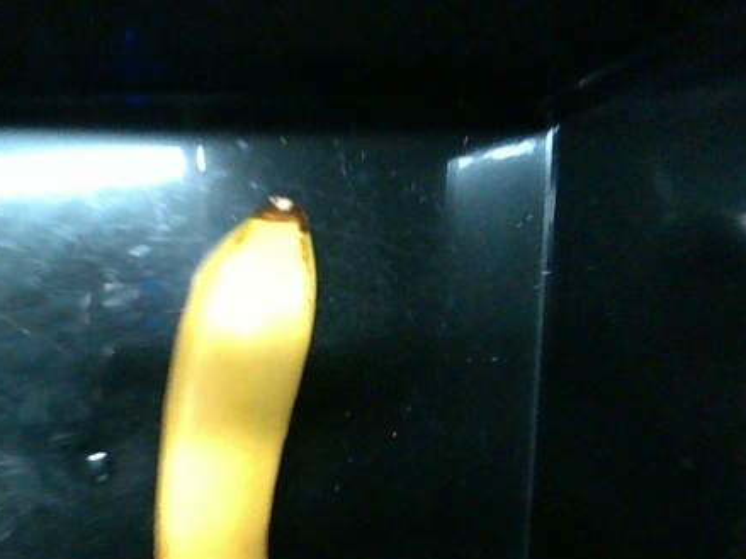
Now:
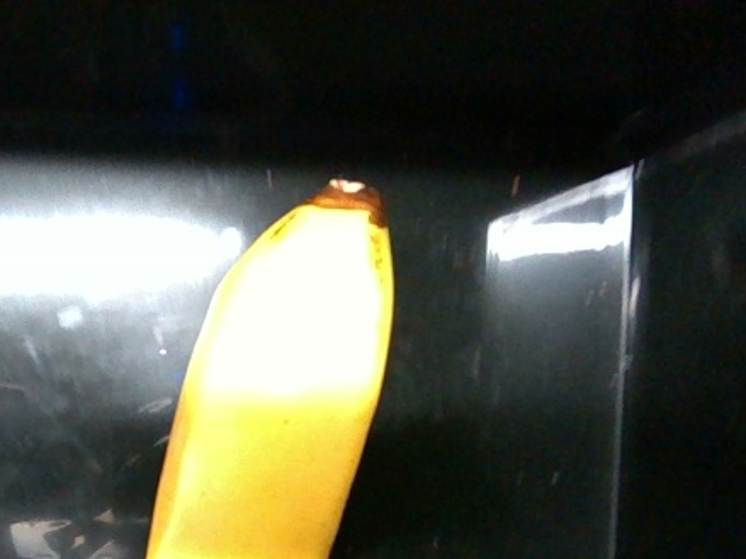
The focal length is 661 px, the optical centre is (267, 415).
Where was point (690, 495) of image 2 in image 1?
[586, 366]
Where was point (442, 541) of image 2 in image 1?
[412, 408]
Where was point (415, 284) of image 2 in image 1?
[392, 216]
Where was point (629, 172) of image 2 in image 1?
[550, 127]
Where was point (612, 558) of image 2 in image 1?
[535, 417]
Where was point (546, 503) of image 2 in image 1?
[487, 378]
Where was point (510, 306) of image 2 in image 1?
[461, 231]
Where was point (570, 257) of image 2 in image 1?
[506, 193]
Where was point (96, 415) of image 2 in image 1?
[158, 321]
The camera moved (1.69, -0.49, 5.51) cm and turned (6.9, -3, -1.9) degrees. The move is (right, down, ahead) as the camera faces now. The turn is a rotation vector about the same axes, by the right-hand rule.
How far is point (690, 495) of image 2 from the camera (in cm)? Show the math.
Match in image 1: (586, 366)
Lens distortion: small
With the camera's turn undone = (586, 366) rotated by (-6.9, 3, 1.9) degrees = (630, 457)
Parallax in x = 630 - 690 = -60 px
Pixels from centre = 630 - 267 = 363 px
Depth = (focal length · move right - pixels from centre · move ahead) / parallax = (661 · 1.69 - 363 · 5.51) / (-60) = (1117.09 - 2000.13) / (-60) = -883.04 / (-60) = 14.7 cm
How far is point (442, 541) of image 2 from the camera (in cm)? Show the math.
Match in image 1: (412, 408)
Lens distortion: small
With the camera's turn undone = (412, 408) rotated by (-6.9, 3, 1.9) degrees = (449, 494)
Parallax in y = 494 - 541 = -47 px
Pixels from centre = 494 - 415 = 79 px
Depth = (focal length · move down - pixels from centre · move ahead) / parallax = (661 · (-0.49) - 79 · 5.51) / (-47) = (-323.89 - 435.29) / (-47) = -759.18 / (-47) = 16.2 cm
